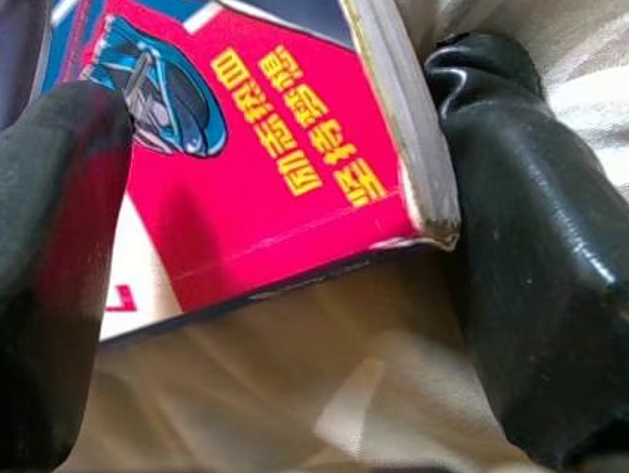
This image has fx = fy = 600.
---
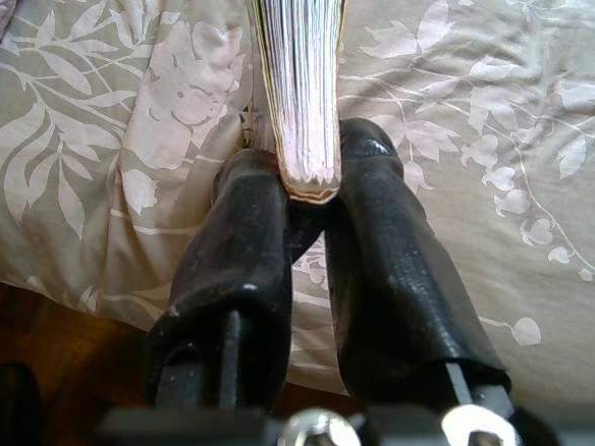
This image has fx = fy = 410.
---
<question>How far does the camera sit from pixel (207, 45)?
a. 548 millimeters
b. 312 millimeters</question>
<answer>b.</answer>
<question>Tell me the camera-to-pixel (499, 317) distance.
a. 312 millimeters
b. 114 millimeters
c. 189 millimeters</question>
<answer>a.</answer>
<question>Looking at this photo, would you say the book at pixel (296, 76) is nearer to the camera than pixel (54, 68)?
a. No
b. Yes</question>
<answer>b.</answer>
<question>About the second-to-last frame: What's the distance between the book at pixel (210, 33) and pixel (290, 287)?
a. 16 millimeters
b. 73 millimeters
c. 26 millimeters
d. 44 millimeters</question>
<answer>d.</answer>
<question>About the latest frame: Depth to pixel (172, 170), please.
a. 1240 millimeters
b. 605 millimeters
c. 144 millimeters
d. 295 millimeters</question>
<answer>d.</answer>
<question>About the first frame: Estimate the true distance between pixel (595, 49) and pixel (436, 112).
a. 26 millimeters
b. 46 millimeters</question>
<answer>a.</answer>
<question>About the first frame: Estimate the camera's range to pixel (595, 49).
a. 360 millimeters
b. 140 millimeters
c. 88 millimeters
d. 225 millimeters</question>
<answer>c.</answer>
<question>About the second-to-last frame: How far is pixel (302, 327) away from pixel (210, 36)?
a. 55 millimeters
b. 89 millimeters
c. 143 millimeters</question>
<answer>a.</answer>
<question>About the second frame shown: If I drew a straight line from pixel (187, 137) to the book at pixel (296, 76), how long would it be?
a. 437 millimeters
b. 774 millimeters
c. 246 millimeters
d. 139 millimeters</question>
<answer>c.</answer>
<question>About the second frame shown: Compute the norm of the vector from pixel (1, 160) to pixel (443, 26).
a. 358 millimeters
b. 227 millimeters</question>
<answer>a.</answer>
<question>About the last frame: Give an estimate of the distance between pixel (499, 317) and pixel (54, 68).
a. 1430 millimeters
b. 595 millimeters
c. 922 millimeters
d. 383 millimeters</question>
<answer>d.</answer>
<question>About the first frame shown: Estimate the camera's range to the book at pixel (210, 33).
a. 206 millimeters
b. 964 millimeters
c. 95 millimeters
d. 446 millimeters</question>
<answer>c.</answer>
